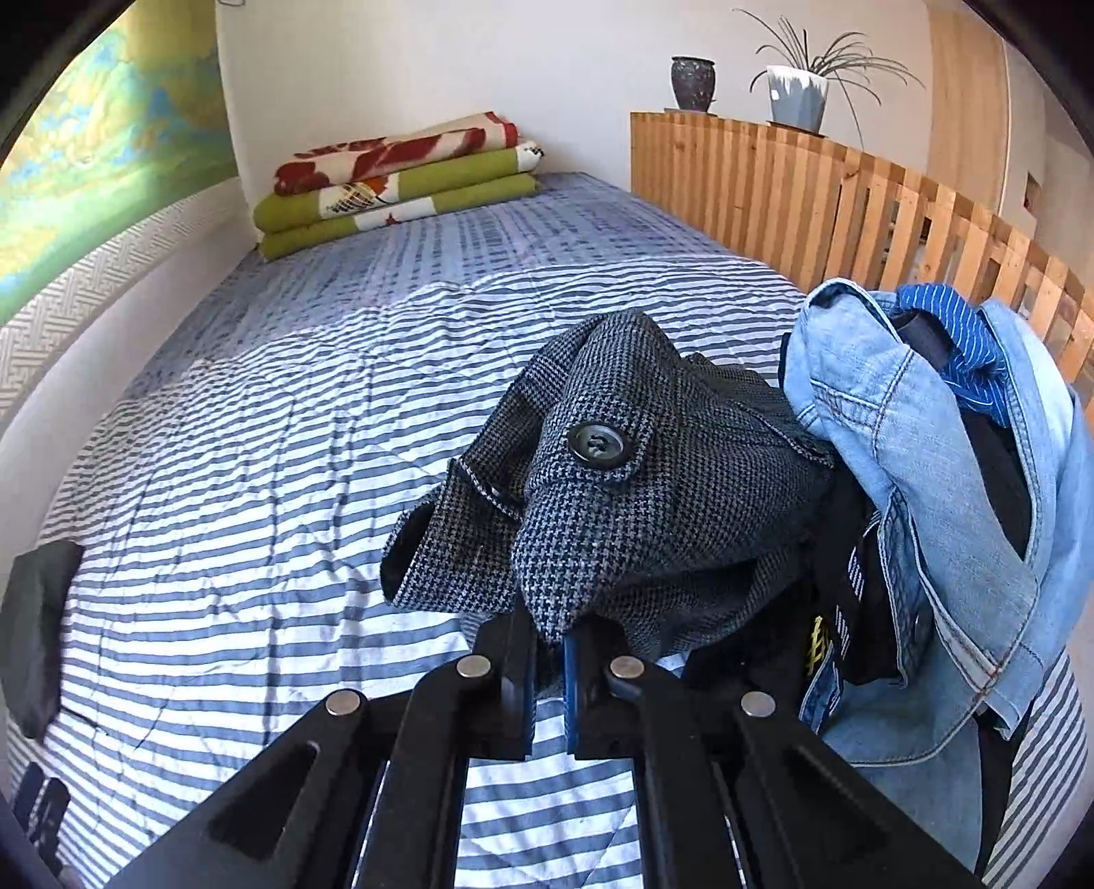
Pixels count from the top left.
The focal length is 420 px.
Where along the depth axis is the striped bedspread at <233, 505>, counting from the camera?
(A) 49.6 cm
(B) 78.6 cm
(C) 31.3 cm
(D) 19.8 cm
C
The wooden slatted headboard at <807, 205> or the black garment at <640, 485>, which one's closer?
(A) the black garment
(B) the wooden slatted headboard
A
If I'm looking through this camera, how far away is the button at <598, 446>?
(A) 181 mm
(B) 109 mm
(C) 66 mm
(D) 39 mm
B
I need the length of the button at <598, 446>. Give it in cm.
1.8 cm
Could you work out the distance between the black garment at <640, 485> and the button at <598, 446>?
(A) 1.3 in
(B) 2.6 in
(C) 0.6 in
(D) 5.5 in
C
